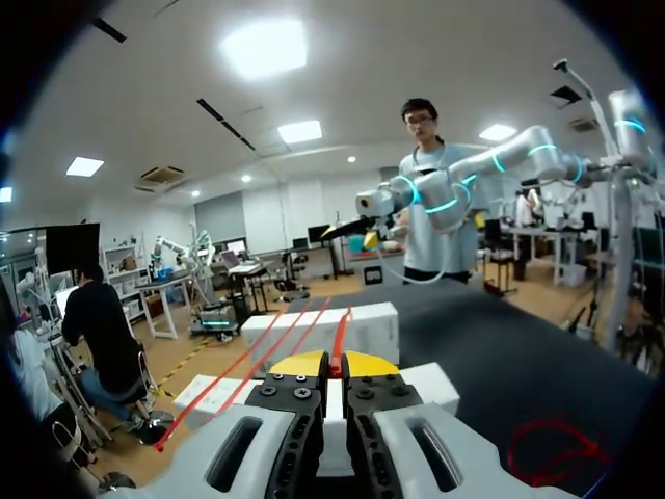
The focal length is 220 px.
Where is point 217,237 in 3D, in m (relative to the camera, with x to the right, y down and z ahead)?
(-2.964, -0.478, 4.880)

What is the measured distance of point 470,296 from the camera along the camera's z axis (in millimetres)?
623

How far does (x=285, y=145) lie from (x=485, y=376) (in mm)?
3894

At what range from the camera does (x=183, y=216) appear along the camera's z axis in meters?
4.758

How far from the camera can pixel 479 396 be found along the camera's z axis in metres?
0.225

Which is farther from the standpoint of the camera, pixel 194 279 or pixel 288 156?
pixel 288 156

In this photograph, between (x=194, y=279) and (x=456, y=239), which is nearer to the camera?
(x=456, y=239)

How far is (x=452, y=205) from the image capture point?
549mm

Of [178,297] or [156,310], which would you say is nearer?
[156,310]

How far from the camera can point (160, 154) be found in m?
2.173

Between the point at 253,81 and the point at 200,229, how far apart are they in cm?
439.0

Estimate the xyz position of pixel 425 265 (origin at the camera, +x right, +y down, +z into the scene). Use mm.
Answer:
(409, 41, 968)

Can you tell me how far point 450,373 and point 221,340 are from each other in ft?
8.409

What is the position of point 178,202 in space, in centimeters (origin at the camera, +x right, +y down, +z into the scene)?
(-392.1, -134.7, 427.3)

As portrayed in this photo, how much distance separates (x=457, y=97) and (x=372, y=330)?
126.24 inches

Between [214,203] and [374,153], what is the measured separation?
397.3 centimetres

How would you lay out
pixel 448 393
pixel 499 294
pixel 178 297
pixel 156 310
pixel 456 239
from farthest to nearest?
pixel 178 297 → pixel 156 310 → pixel 499 294 → pixel 456 239 → pixel 448 393

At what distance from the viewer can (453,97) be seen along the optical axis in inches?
80.71

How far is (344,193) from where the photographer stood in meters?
4.904

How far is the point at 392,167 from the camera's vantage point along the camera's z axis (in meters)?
4.862

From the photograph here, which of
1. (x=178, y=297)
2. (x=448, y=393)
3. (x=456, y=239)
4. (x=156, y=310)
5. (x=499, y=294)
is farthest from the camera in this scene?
(x=178, y=297)

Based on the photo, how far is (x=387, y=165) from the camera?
488.9 centimetres

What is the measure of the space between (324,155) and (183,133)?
101.67 inches
